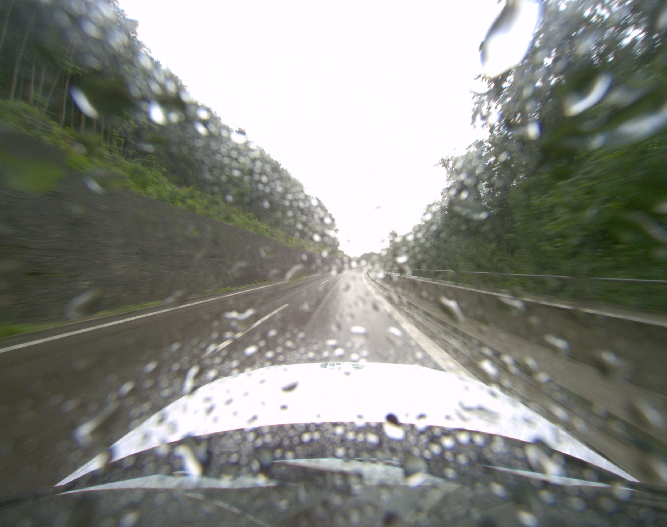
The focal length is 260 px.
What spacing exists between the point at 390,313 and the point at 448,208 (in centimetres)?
3531

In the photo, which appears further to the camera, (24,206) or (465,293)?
(24,206)

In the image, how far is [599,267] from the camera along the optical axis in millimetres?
9652

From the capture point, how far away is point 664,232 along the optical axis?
5895 millimetres

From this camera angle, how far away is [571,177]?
6.51 metres

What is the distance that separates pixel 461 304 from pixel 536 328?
268 cm

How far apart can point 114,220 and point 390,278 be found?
15.7 meters

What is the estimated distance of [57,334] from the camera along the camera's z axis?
20.4 feet

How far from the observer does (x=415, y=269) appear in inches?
1139

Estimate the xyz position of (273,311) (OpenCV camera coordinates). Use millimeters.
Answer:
(-2034, 1621, 8796)

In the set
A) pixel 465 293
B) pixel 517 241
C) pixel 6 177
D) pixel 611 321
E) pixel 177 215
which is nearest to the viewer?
pixel 611 321

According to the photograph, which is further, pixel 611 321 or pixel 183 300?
pixel 183 300

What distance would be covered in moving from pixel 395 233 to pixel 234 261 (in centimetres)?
3905

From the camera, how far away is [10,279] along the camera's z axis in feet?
21.5

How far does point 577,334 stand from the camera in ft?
11.3

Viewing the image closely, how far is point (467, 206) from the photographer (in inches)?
1335

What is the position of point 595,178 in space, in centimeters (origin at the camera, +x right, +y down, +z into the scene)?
(615, -196, 598)

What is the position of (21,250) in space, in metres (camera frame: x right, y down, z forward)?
(-8.23, -0.35, 6.98)

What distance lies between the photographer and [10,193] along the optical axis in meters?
7.27

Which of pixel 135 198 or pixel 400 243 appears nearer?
pixel 135 198

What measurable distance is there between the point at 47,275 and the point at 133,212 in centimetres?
494

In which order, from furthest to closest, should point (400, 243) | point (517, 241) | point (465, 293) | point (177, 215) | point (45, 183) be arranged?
point (400, 243)
point (177, 215)
point (517, 241)
point (45, 183)
point (465, 293)

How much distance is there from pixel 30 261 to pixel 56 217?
1.86 meters
